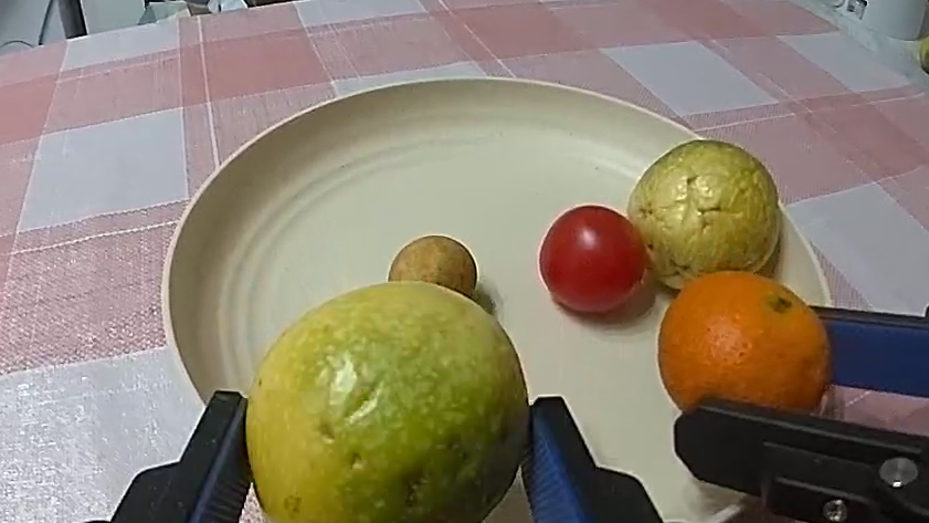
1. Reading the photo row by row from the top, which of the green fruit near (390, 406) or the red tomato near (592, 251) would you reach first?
The red tomato
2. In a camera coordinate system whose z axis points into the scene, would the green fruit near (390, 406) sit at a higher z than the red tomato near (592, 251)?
No
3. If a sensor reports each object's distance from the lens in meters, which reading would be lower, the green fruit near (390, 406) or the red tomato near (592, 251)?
The green fruit
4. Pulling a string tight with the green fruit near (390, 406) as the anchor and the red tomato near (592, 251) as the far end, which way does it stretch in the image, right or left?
Right
